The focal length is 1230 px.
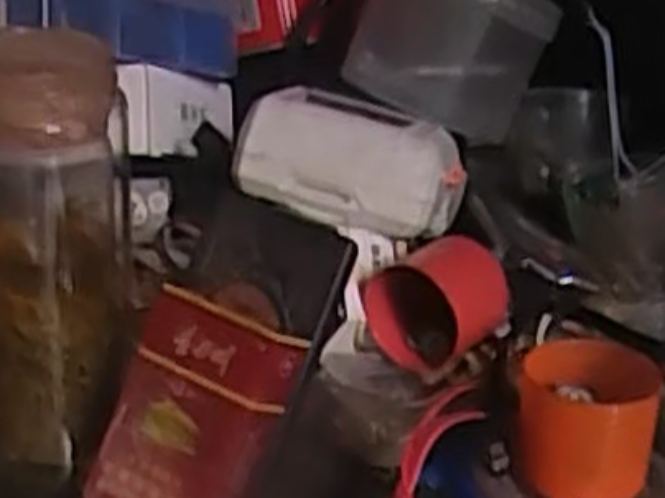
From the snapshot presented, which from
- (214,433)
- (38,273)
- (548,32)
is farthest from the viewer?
(548,32)

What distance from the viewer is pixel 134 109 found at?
57.5 centimetres

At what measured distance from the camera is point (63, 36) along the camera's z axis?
46.5 centimetres

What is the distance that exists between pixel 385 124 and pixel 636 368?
144 mm

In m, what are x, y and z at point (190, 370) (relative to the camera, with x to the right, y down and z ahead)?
(-0.052, 0.044, 0.450)

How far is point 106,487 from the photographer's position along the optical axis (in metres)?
0.456

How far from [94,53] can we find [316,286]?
116 mm

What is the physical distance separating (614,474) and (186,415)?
0.159m

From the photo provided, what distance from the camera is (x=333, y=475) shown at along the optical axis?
51.1cm

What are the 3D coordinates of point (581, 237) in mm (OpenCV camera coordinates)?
(110, -5, 540)

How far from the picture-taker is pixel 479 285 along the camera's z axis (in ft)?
1.596

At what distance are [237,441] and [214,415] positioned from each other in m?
0.013

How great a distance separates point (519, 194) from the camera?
60.0cm

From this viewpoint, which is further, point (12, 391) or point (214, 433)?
point (12, 391)

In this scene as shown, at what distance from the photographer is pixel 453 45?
1.865ft

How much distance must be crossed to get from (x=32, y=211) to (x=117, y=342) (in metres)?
0.060

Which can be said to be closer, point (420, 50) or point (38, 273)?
point (38, 273)

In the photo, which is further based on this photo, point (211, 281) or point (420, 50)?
point (420, 50)

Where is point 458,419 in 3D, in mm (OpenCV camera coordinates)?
(49, 67, 473)

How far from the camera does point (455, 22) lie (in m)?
0.555

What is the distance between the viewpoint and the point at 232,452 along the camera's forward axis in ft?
1.435

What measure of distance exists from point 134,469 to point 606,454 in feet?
0.566

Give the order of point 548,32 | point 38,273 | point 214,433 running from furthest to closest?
point 548,32 → point 38,273 → point 214,433
